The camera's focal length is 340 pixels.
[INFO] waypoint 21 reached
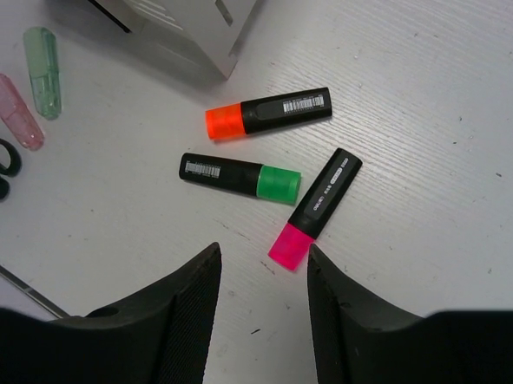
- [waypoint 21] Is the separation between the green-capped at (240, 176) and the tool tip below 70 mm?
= no
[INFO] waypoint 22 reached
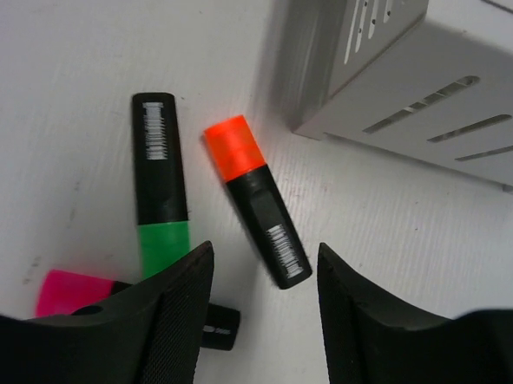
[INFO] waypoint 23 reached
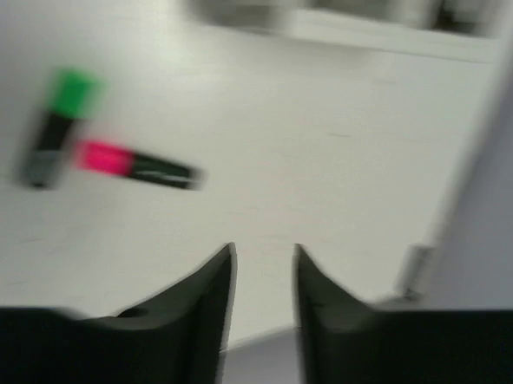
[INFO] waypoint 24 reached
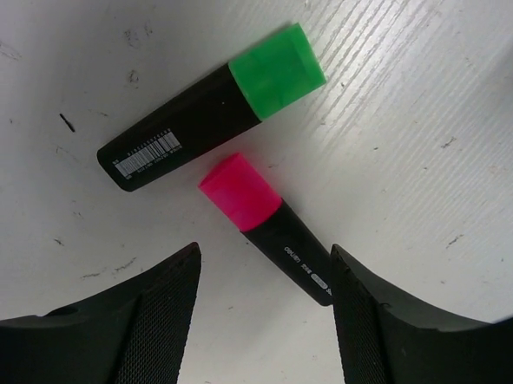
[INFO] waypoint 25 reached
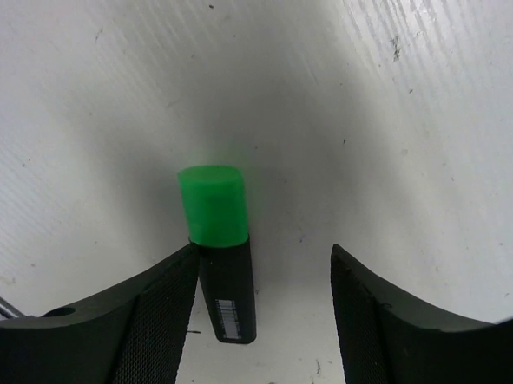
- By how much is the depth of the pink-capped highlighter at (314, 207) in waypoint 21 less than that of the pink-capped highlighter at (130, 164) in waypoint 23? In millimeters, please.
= 47
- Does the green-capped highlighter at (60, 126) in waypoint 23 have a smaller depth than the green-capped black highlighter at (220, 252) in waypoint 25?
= no
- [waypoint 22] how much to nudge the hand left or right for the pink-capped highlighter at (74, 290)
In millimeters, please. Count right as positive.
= -99
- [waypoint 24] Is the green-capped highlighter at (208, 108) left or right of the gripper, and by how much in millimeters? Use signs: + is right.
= -22
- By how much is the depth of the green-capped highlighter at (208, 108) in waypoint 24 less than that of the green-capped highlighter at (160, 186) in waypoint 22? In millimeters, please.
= 43
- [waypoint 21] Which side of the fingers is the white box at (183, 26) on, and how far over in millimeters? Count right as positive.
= -54
